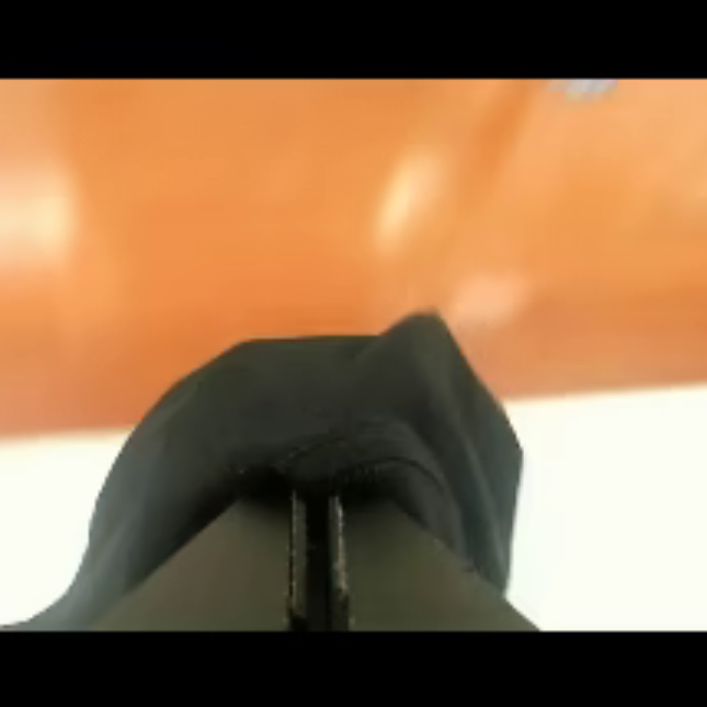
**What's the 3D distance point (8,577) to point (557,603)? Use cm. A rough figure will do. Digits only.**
43

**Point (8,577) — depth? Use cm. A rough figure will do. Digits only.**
58

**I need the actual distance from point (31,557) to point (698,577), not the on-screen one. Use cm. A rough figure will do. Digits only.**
53

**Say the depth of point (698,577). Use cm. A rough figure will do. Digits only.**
65

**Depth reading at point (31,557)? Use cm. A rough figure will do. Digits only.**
60

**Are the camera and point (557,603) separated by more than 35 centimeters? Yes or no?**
Yes.

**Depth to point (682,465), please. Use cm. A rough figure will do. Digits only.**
72

